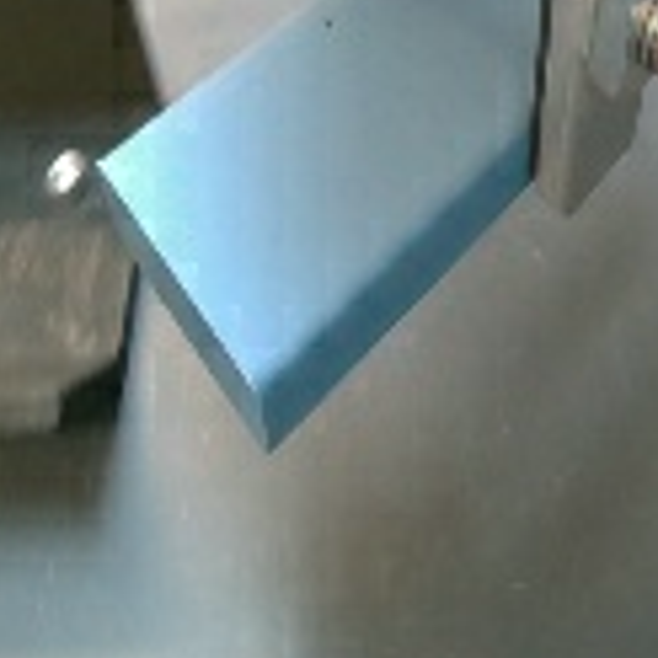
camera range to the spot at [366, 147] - 0.128 m.
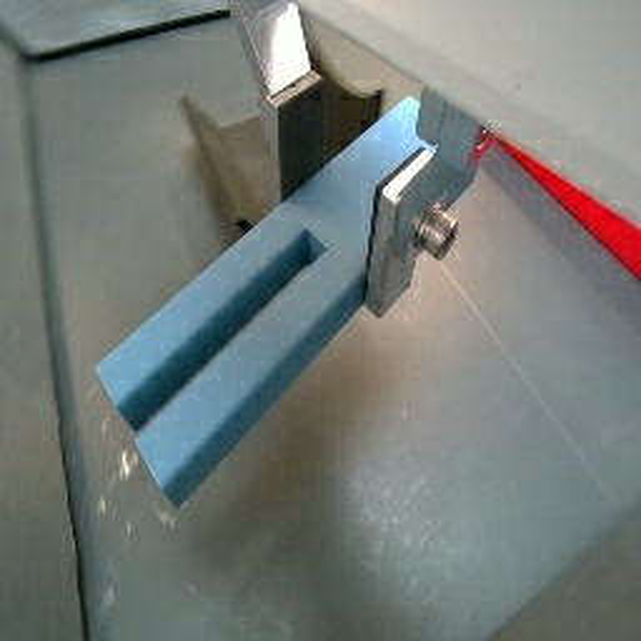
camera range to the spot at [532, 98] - 0.061 m.
